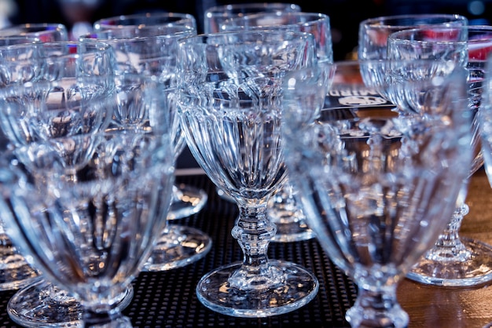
[request] Ranking the tall stemmed glass located at x=244, y=158 and the rim of glass located at x=409, y=16 by distance from the camera, which comes out farther?
[reply] the rim of glass
[request] Ranking the point at x=442, y=138 and the glass stem located at x=253, y=246 by distance from the camera, which comes out farther?
[reply] the glass stem located at x=253, y=246
[request] Ranking the point at x=444, y=262 and the point at x=398, y=167 by distance from the camera, which comes out farther?
[reply] the point at x=444, y=262
[request] What's the camera's distance to the glass base located at x=261, y=297?
[reply] 0.704 meters
[request] Tell me if the point at x=223, y=143 is beyond 1 meter from the camera. Write 1 for yes and 0 for no.
[reply] 0
[request] Please determine how far apart the glass stem located at x=253, y=246 and the rim of glass located at x=409, y=16 are.
[reply] 0.282 meters
